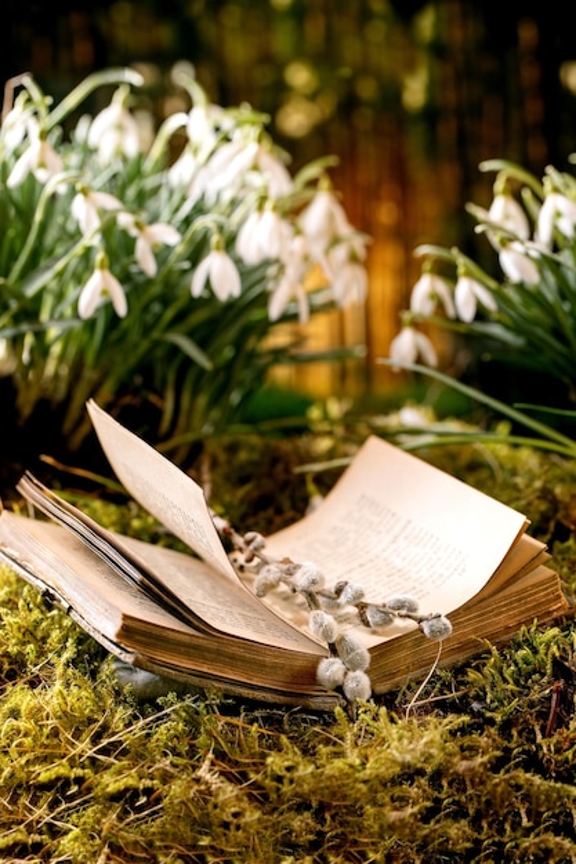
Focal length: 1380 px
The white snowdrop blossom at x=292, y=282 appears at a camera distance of 62.6 cm.
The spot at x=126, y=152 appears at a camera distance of 65.5 cm.
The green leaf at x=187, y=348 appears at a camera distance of 61.8 cm.
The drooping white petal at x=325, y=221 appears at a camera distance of 64.8 cm.
